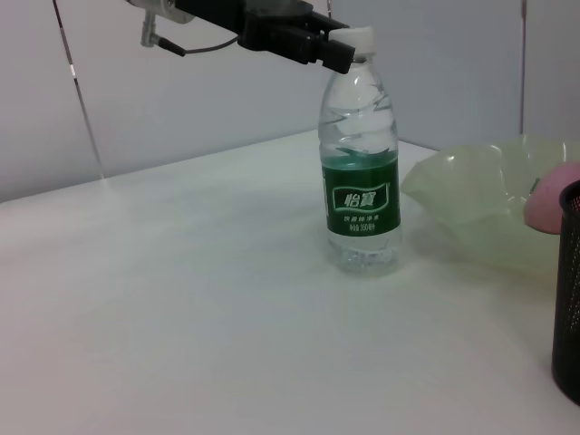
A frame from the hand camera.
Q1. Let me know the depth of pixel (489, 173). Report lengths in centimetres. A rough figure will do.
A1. Depth: 53 cm.

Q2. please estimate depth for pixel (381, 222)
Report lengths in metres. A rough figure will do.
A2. Close to 0.43 m.

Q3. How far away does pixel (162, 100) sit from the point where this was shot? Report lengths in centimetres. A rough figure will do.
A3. It's about 83 cm away.

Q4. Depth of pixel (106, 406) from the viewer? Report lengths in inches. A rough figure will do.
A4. About 13 in.

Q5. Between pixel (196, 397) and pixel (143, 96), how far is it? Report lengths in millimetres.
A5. Estimated: 590 mm.

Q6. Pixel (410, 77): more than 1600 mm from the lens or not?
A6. no

